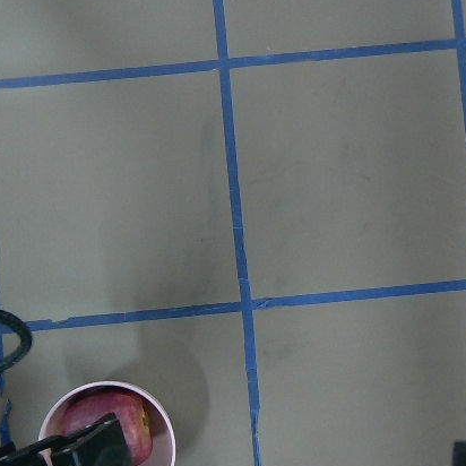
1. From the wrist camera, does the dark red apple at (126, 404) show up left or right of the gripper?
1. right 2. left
2. left
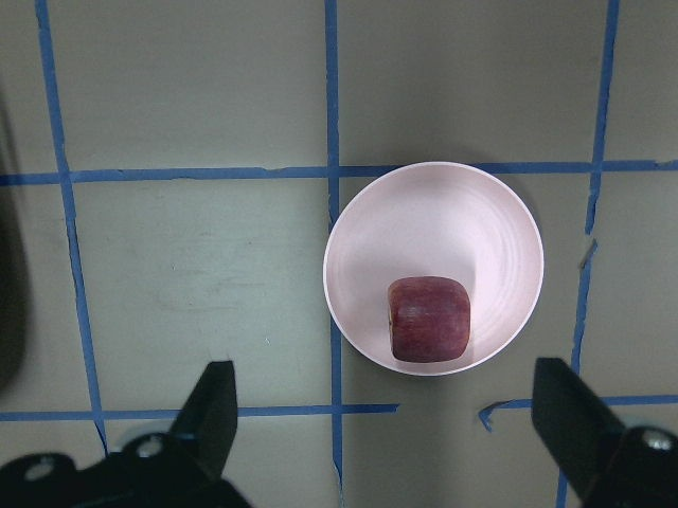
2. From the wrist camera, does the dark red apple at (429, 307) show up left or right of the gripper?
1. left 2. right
2. right
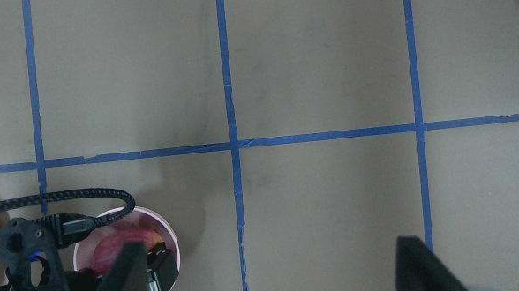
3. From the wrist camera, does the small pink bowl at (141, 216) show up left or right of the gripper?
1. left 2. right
1. left
